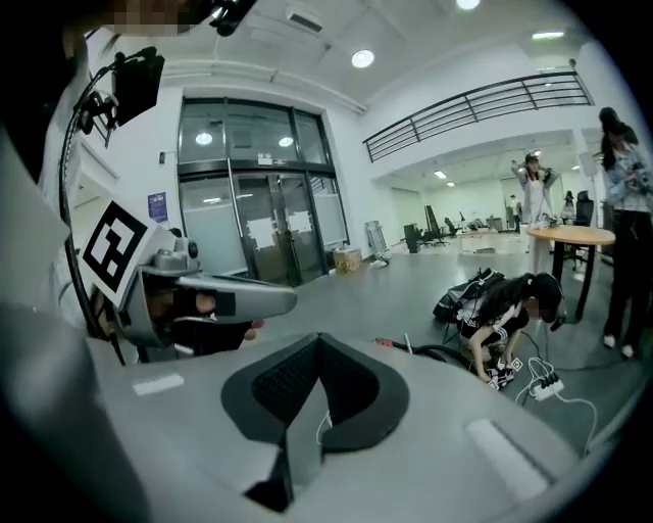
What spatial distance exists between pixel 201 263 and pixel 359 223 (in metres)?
3.60

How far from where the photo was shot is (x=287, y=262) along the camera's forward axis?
10.093 ft

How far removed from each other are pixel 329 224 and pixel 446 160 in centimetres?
355.4

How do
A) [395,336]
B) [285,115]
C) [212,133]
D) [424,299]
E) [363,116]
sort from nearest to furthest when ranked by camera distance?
1. [395,336]
2. [424,299]
3. [212,133]
4. [285,115]
5. [363,116]

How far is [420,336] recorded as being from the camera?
1145mm

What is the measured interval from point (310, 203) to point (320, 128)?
7.930ft

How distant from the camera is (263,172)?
269.7cm

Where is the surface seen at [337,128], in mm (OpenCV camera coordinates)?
(388, -3528, 3457)

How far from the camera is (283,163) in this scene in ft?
9.46

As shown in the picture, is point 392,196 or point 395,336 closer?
point 395,336

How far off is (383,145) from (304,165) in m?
2.49

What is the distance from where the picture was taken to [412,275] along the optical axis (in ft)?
8.29

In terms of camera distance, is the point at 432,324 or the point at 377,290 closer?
the point at 432,324

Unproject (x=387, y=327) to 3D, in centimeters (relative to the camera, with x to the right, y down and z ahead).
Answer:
(64.8, 70.3, 141.2)

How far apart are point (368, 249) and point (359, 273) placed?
1082 millimetres

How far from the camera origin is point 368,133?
3841 millimetres

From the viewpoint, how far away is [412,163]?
10.550 feet

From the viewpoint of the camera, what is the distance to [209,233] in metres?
2.23

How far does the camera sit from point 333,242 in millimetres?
3822

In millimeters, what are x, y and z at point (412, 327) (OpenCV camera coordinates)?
(868, 673, 1294)

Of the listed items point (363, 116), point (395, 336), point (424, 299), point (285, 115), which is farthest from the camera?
point (363, 116)

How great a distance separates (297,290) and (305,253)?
2.704 ft

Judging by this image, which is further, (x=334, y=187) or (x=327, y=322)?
(x=334, y=187)
